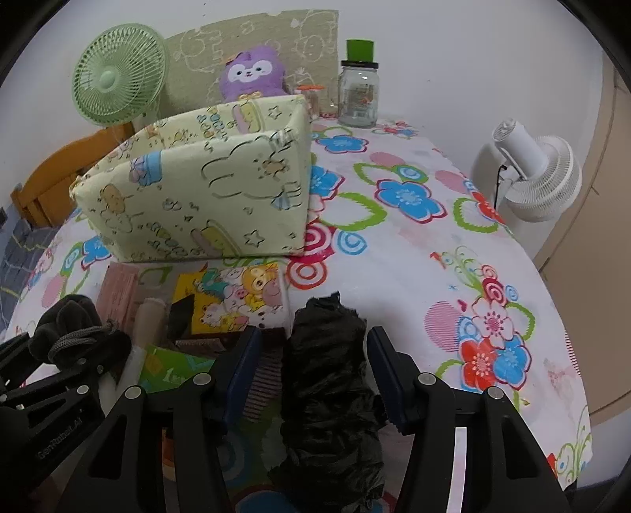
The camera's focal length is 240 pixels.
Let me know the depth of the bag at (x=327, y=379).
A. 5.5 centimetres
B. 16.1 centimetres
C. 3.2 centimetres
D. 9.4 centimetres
D
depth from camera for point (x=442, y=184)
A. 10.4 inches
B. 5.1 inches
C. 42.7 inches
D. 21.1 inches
A
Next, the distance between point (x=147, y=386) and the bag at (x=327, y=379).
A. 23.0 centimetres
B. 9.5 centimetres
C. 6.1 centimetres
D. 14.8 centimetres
B
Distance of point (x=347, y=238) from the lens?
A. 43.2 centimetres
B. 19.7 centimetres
B
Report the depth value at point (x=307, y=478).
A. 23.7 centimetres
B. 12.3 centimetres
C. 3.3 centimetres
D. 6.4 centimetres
D
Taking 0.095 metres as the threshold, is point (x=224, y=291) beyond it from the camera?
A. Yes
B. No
A
